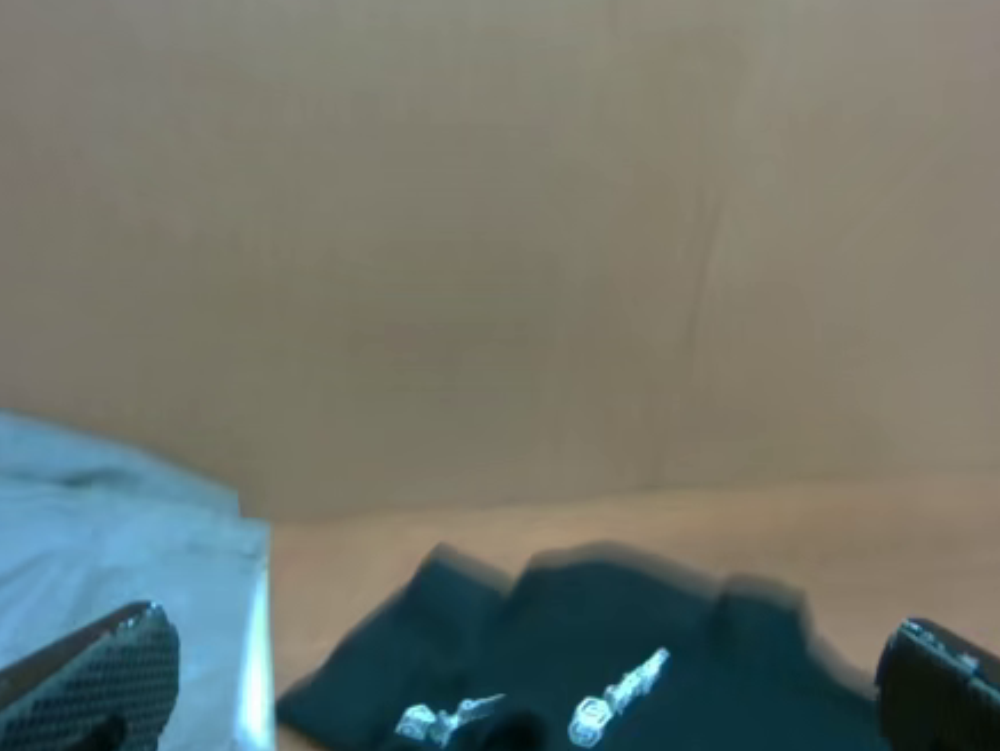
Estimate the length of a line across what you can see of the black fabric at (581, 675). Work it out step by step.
Physical span ≈ 38.0 cm
Edge pixels: (316, 675), (829, 675)
Span in pixels = 829 - 316 = 513 px
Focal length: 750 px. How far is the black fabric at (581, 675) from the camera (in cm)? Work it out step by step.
Distance = focal length * physical span / span in pixels = 750 * 38.0 / 513 = 55.6 cm
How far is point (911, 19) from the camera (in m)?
0.609
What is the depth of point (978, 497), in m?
0.844
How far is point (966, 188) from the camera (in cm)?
70.5
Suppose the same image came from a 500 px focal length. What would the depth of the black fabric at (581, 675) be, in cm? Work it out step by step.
Distance = focal length * physical span / span in pixels = 500 * 38.0 / 513 = 37.0 cm
